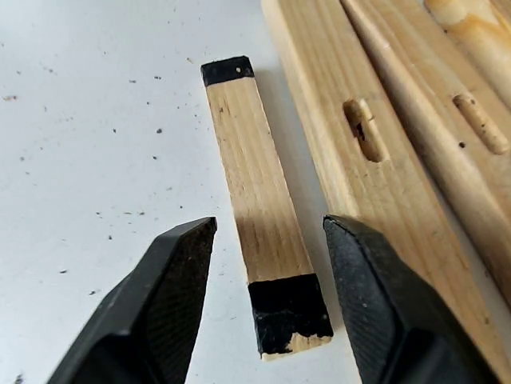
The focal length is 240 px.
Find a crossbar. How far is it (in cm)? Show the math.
Location: (256, 200)
Edge pixels: (237, 57), (297, 350)
Size in the image = sqrt((297 - 237)**2 + (350 - 57)**2) = 299 px
True size ~ 14.5 cm
Depth = focal length * true size / size in the image = 240 * 14.5 / 299 = 11.6 cm
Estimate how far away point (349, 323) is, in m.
0.077
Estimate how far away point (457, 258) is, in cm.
8.7
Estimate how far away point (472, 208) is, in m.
0.104
